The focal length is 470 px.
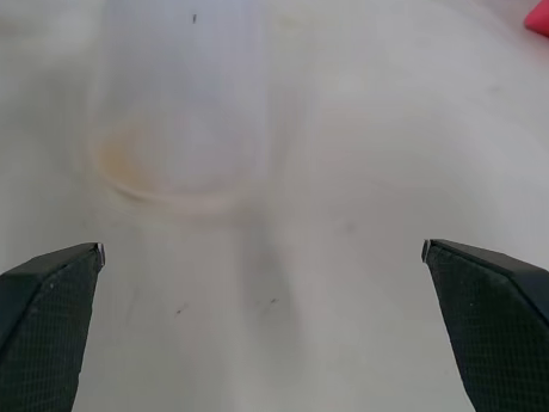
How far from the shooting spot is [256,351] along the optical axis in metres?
0.170

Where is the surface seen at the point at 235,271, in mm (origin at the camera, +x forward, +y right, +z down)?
(196, -16, 28)

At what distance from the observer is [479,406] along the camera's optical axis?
8.0 centimetres

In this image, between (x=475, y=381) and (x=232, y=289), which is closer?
(x=475, y=381)

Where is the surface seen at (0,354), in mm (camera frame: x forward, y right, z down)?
(58, -35, 19)

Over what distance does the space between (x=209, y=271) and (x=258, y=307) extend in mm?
26

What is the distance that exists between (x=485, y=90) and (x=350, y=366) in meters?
0.281

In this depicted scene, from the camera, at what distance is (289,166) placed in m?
0.255

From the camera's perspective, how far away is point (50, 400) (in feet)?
0.224

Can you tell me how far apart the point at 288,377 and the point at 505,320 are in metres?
0.104

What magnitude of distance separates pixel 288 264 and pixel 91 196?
0.322 feet

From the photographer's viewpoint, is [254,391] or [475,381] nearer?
[475,381]

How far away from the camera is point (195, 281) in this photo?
0.190 m

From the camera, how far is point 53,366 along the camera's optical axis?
0.070m

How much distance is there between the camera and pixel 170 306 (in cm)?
17.9

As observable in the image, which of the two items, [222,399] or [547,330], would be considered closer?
[547,330]

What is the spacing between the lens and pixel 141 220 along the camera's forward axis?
212 mm

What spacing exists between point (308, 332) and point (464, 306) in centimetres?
9.8

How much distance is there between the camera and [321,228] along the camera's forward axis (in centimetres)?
22.2

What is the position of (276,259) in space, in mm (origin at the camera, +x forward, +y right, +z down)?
(204, 0, 23)

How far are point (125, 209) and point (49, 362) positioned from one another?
152 mm
